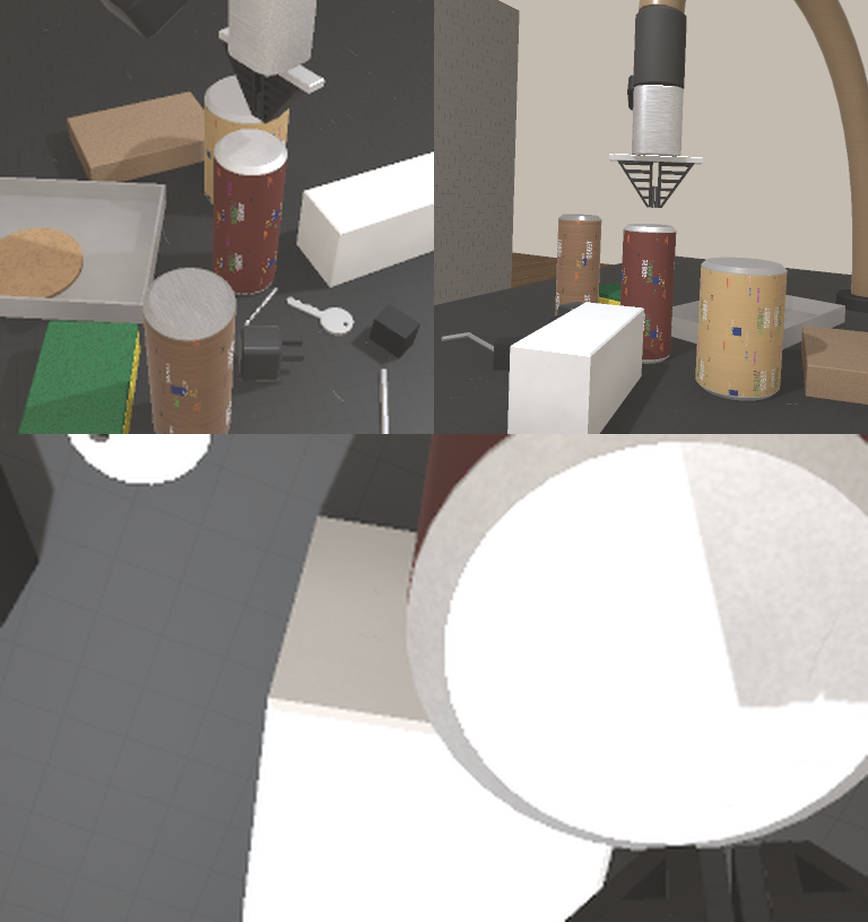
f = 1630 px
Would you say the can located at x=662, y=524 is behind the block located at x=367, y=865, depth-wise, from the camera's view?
No.
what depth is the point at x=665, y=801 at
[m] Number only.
0.165
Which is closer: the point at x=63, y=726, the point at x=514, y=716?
point at x=514, y=716
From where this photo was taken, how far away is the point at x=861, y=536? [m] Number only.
0.148
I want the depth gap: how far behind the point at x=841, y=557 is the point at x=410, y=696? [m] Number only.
0.103
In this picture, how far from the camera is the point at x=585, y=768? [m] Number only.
0.163
